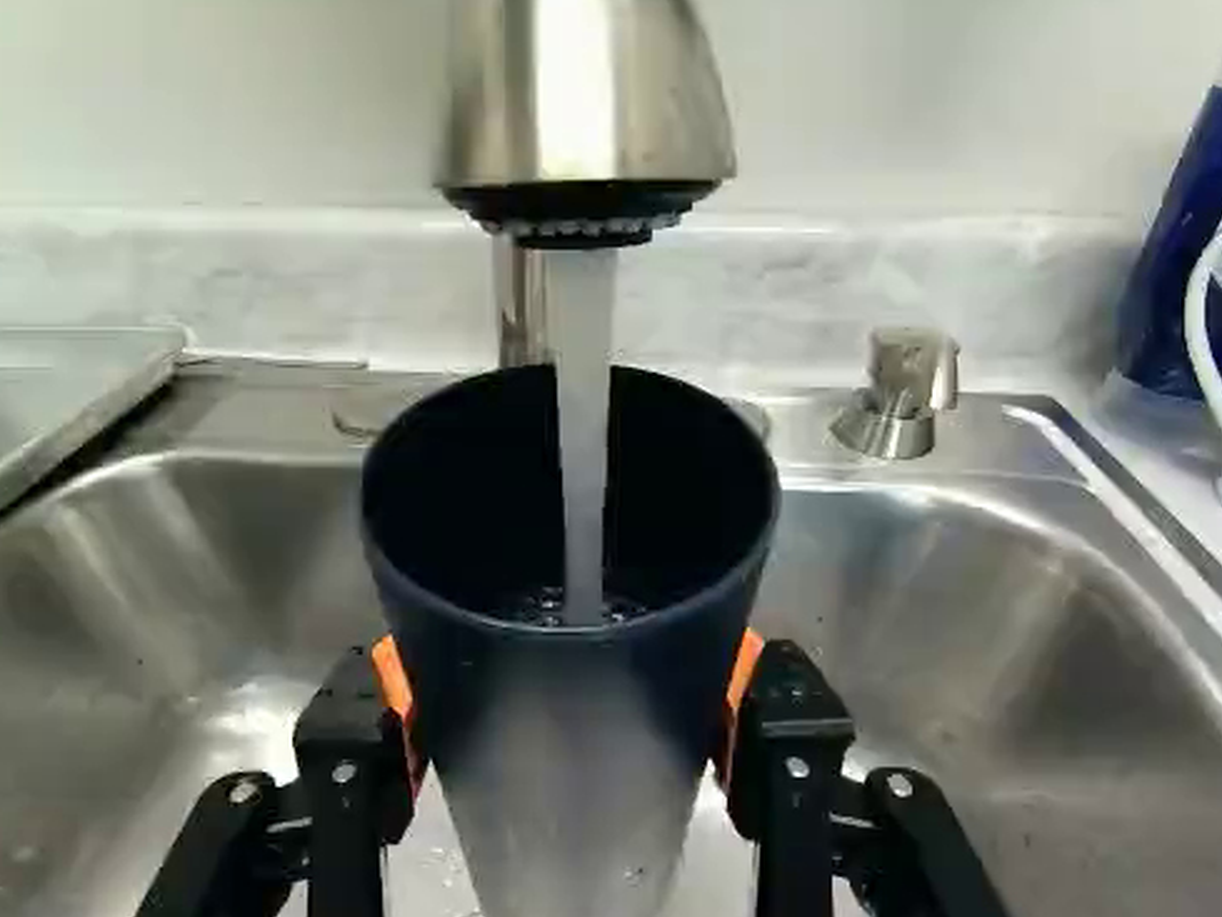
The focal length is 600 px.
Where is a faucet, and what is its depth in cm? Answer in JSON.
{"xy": [888, 418], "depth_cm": 32.3}
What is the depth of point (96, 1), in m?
0.340
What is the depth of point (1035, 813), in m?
0.289
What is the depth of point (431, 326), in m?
0.413
